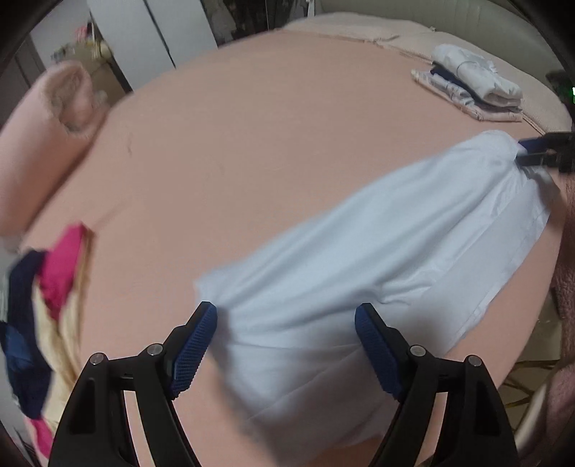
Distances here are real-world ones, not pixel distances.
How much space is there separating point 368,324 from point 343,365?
0.132ft

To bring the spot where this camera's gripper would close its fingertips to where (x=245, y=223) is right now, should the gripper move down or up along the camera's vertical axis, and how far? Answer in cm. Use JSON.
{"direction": "up", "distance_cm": 5.2}

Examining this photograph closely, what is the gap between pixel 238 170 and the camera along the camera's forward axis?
0.734 ft

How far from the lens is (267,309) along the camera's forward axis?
13.8cm

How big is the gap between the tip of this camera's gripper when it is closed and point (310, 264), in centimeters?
3.1

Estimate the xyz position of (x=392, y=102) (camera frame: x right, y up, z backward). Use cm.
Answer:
(15.4, 20.3, -24.6)

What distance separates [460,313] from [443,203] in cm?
8.8

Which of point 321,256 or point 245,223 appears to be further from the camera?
point 245,223

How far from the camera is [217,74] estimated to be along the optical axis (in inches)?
17.07

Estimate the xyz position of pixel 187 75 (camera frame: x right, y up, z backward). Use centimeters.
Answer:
(-32.4, 55.4, -52.1)

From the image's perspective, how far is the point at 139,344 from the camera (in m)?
0.153

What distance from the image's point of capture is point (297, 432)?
0.334 ft

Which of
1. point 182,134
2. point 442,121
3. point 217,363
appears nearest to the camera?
point 217,363

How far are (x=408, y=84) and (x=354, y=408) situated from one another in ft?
1.490

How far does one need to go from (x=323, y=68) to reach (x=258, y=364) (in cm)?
48.6

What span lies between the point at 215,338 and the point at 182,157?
0.237 meters

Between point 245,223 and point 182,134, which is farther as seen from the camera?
point 182,134

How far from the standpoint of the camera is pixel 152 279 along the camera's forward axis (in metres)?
0.182

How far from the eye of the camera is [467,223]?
138mm

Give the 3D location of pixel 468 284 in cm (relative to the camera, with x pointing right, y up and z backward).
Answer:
(13.3, -3.0, -11.8)

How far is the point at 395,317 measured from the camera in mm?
123

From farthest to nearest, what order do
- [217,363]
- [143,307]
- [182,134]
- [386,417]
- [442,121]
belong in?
[182,134] > [442,121] > [143,307] > [217,363] > [386,417]

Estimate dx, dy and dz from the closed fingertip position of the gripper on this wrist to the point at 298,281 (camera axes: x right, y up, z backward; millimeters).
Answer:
(8, 10, -12)

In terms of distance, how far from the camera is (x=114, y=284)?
7.42 inches

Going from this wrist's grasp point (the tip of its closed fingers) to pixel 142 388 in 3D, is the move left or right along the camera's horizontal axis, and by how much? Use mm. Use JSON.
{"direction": "left", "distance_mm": 45}

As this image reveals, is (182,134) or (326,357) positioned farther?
(182,134)

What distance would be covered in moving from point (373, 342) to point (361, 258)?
6.2 centimetres
